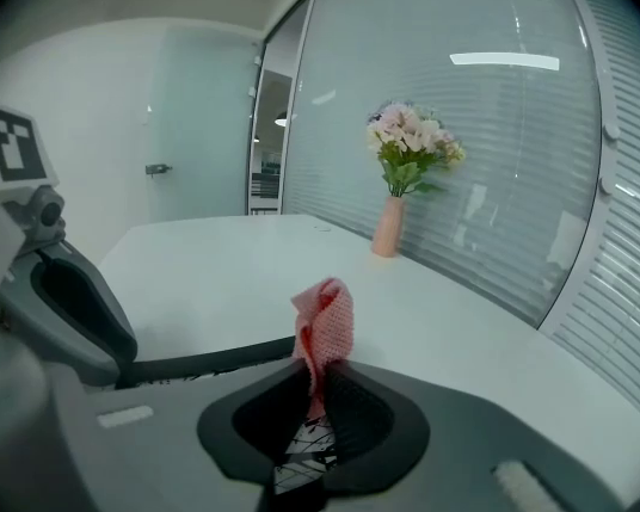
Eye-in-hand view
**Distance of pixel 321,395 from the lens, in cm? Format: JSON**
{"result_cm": 9.5}

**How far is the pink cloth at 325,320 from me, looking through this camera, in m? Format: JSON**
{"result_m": 0.103}

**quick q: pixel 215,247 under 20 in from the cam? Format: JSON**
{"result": true}

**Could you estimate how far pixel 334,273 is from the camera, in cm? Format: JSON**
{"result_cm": 27.7}

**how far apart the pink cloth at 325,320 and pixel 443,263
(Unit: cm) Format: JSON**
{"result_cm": 36.5}

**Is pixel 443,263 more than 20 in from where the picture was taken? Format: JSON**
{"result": false}

